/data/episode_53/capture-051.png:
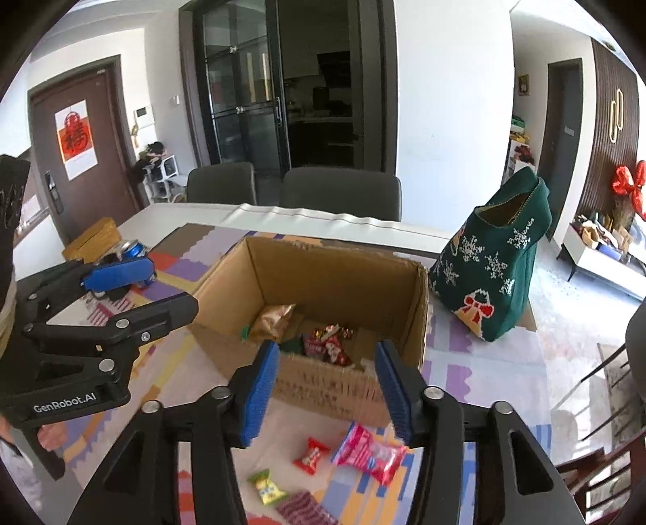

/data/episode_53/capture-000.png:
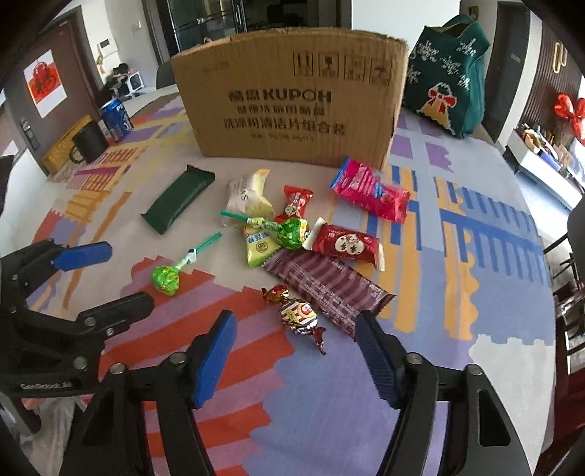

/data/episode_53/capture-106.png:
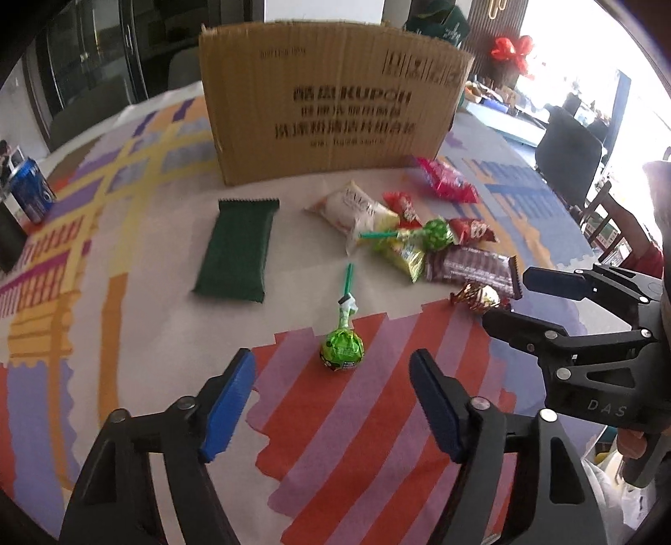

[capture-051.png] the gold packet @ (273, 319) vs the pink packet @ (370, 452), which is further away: The gold packet
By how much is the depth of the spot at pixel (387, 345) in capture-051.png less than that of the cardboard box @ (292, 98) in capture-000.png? 6.2 cm
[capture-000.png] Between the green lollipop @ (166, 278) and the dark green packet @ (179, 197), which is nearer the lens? The green lollipop
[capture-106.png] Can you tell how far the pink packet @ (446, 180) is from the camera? 21.4 cm
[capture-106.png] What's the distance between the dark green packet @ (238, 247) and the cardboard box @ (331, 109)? 13.4 cm
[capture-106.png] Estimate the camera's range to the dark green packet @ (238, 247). 17.6 cm
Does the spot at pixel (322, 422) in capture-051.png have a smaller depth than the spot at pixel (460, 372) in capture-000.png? No
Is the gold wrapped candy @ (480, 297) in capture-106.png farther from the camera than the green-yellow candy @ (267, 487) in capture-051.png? No
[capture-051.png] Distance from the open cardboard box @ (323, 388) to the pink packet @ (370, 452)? 10.5 cm
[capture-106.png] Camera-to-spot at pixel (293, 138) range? 19.2 cm
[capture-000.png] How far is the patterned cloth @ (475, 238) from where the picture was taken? 18.2 cm
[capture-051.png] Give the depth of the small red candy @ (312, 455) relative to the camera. 22.7 cm
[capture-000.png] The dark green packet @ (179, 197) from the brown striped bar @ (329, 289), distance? 18.4 cm
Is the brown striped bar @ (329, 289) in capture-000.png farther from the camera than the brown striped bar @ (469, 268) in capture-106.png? No
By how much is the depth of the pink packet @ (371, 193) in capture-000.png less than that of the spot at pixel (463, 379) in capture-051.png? 10.9 cm
